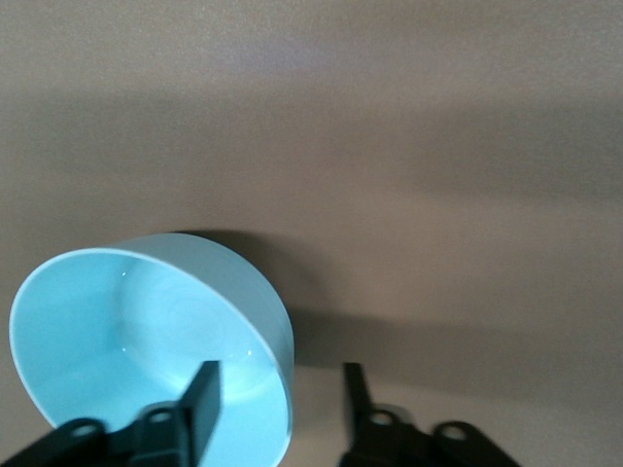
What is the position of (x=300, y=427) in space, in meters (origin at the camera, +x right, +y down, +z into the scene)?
(-0.006, 0.101, 0.204)

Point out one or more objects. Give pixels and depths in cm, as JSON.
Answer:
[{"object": "bowl", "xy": [147, 351], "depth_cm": 20.4}]

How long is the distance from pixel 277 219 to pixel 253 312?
0.043 m

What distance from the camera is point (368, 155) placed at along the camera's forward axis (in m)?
0.147

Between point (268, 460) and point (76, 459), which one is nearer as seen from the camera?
point (76, 459)

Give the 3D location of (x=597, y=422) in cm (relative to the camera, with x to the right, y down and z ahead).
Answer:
(12.1, 8.0, 16.7)

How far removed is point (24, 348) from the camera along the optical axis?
0.532 feet

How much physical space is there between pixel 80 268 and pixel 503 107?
17.1 centimetres

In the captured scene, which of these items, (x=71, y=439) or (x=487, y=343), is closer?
(x=71, y=439)

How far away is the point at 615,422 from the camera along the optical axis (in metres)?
0.165

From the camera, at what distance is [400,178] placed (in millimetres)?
147

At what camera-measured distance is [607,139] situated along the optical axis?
0.129m

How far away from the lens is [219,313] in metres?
0.185

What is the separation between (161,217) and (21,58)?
0.084 meters

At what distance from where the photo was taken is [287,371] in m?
0.141

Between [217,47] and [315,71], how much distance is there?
0.121 ft

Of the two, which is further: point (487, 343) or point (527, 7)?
point (487, 343)

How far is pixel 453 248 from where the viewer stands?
152 mm
